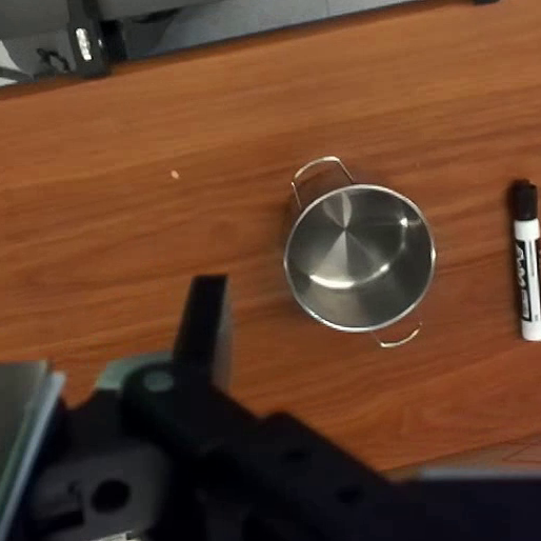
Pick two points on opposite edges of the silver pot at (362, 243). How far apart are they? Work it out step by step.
Real size ≈ 10.0 cm
Edge pixels: (294, 220), (424, 294)
Apparent size = sqrt((424 - 294)^2 + (294 - 220)^2) = 150 px
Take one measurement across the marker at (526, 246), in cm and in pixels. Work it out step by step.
Real size ≈ 12.8 cm
Edge pixels: (521, 180), (534, 340)
Apparent size = sqrt((534 - 521)^2 + (340 - 180)^2) = 161 px
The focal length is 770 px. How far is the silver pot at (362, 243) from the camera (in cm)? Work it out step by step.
Distance from the camera = focal length * real size / apparent size = 770 * 10.0 / 150 = 51.3 cm
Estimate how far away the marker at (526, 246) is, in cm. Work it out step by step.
Distance from the camera = focal length * real size / apparent size = 770 * 12.8 / 161 = 61.2 cm
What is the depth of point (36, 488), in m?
0.09
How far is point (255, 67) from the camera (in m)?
0.53
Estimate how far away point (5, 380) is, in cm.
11.2
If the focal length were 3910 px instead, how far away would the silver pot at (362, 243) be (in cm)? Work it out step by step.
Distance from the camera = focal length * real size / apparent size = 3910 * 10.0 / 150 = 260.7 cm
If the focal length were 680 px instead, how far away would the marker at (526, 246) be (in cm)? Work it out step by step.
Distance from the camera = focal length * real size / apparent size = 680 * 12.8 / 161 = 54.1 cm
